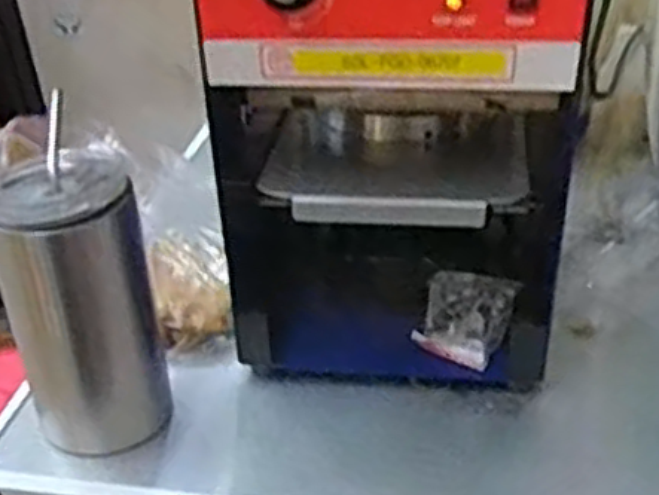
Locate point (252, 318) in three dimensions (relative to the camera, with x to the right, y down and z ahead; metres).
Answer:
(-0.051, 0.048, 0.625)

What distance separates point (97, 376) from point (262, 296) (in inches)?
4.88

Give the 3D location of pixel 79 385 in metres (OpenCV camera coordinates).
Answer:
(-0.154, 0.086, 0.583)

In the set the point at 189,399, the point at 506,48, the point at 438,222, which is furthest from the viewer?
the point at 189,399

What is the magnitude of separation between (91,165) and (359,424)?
23.1cm

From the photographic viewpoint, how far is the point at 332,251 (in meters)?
0.686

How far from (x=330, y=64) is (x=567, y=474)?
0.901ft

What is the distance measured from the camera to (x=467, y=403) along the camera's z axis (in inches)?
24.38

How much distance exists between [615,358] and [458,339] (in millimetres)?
108

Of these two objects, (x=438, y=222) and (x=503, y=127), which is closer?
(x=438, y=222)

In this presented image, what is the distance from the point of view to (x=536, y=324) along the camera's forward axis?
619 millimetres

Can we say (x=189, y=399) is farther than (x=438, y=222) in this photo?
Yes

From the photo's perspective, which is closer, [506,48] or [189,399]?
[506,48]

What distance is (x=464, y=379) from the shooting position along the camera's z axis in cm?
63.7

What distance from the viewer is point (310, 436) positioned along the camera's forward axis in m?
0.606

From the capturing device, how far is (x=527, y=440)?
590mm

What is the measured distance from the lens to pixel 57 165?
547 millimetres

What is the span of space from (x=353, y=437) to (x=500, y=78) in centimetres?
23.6

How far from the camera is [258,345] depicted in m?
0.627

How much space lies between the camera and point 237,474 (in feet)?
1.890

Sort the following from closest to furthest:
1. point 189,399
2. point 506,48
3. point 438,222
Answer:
point 506,48 → point 438,222 → point 189,399

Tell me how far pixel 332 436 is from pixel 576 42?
0.898ft

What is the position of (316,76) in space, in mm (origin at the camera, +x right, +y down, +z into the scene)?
(-8, -89, 530)
